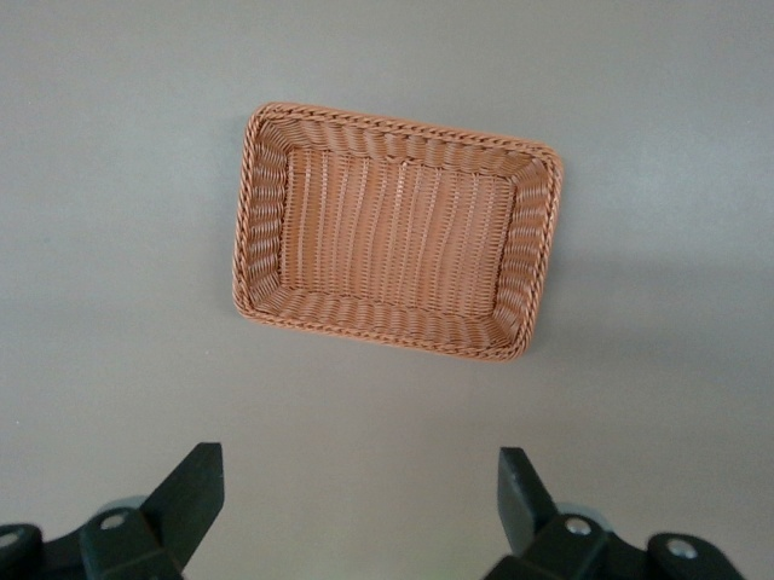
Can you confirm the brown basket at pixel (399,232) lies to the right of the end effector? Yep.
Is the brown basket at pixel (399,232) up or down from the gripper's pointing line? It's up in the gripper's frame.
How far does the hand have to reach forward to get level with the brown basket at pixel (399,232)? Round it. About 42 cm, forward only.
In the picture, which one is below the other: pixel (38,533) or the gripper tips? In the picture, pixel (38,533) is below the gripper tips.
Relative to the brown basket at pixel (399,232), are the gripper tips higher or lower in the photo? In the photo, the gripper tips appear lower than the brown basket at pixel (399,232).
